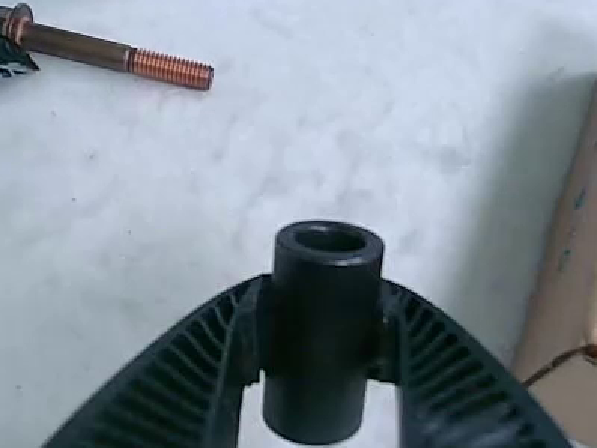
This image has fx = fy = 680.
what depth is the surface at x=480, y=68 at
Answer:
About 10.2 inches from the camera.
What's the z-distance of the surface at x=465, y=178 from the camera?
Answer:
Roughly 9.2 inches from the viewpoint.
Which lies at the greater depth: the surface at x=450, y=208 or the surface at x=459, y=66?
Answer:
The surface at x=459, y=66 lies farther out.
Kindly provide the distance between the surface at x=450, y=208 and the surface at x=480, y=68.
Answer:
Close to 2.7 inches.
Tell me the distance from the viewpoint to the surface at x=27, y=112.
Answer:
Roughly 9.2 inches from the viewpoint.
